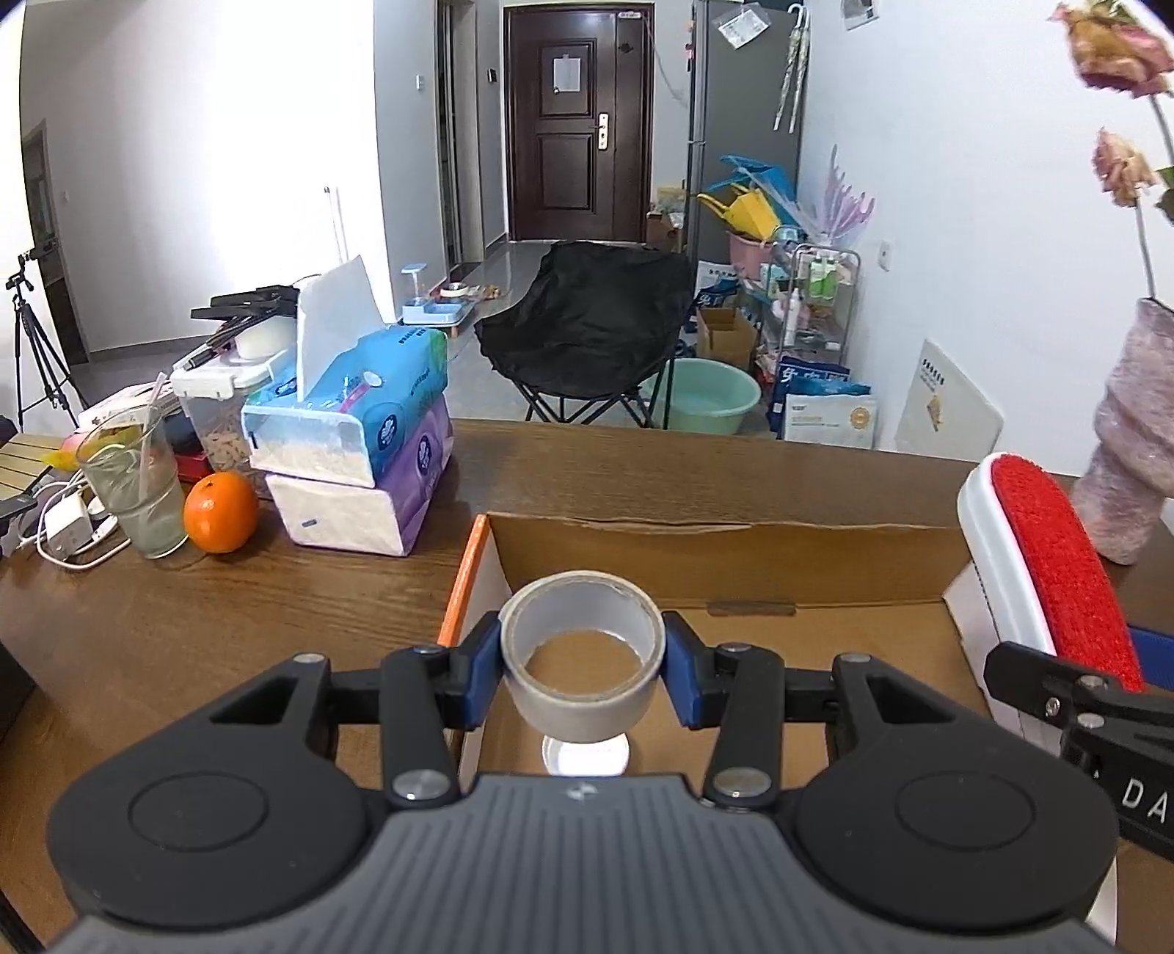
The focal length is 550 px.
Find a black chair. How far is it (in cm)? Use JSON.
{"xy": [588, 330], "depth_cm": 156.4}
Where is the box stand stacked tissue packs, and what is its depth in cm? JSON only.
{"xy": [360, 448], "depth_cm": 30.4}
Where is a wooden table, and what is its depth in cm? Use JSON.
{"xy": [184, 624], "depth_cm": 30.5}
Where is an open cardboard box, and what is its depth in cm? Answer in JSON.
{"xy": [720, 558], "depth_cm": 30.8}
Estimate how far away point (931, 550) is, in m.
0.298
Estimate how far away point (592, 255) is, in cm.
152.7
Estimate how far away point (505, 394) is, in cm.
210.9
